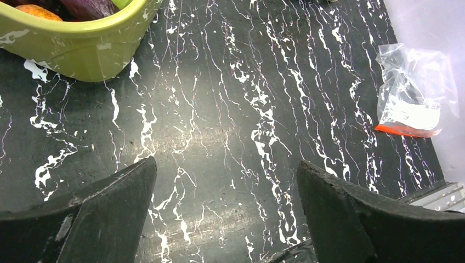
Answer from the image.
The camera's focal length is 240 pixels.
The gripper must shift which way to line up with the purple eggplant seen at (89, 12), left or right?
left
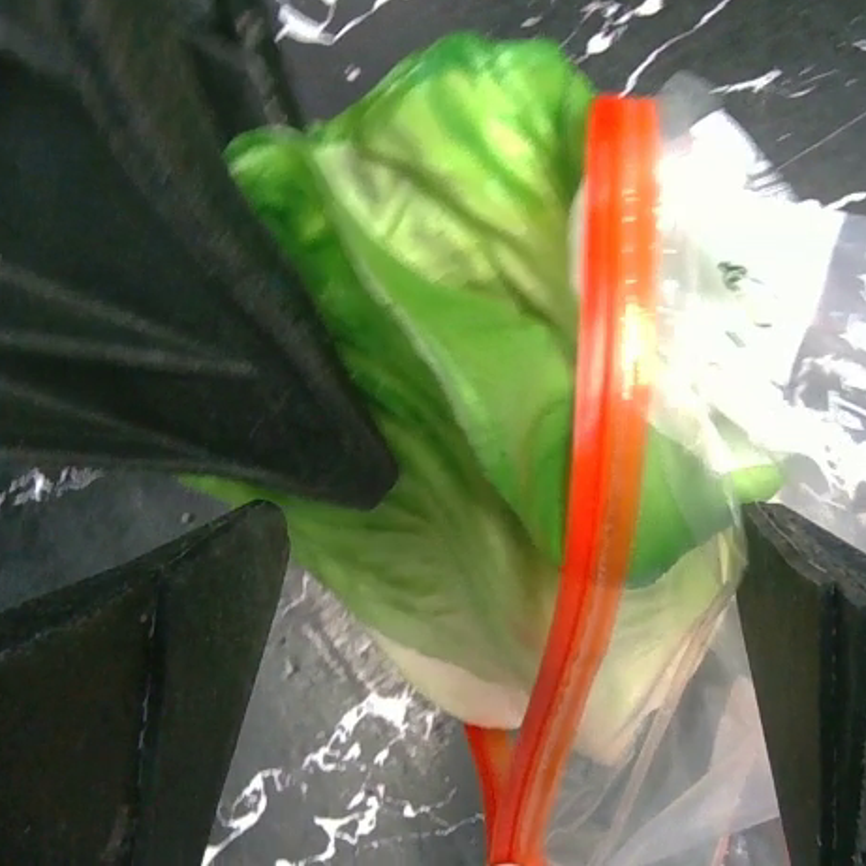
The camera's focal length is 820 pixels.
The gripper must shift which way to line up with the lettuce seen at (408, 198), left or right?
left
